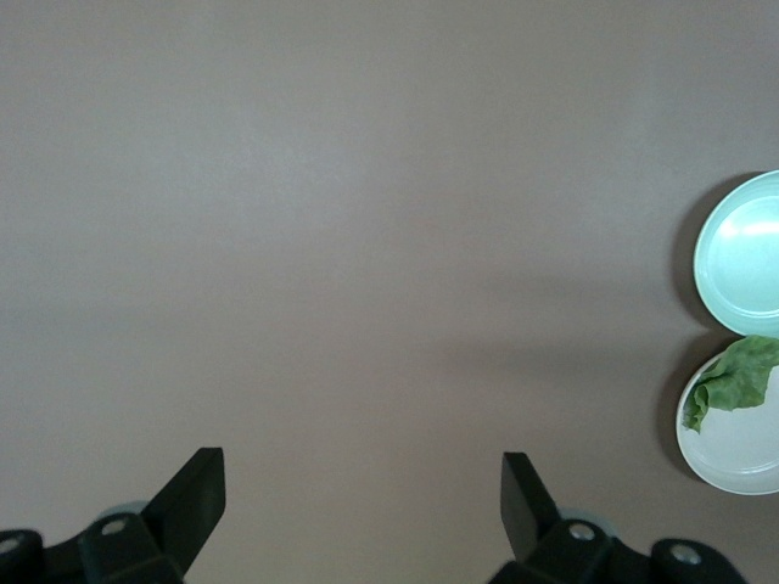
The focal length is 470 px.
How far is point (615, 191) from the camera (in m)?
0.554
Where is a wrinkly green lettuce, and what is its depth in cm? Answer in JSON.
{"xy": [734, 382], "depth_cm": 56.4}
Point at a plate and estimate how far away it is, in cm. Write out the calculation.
Pixel: (737, 250)
Edges: (736, 189), (736, 331)
Size in the image = 331 − 189 = 142 px
True size ≈ 16.6 cm
Depth = focal length × true size ÷ size in the image = 470 × 16.6 ÷ 142 = 54.9 cm
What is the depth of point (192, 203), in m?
0.575
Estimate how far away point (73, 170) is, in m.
0.573
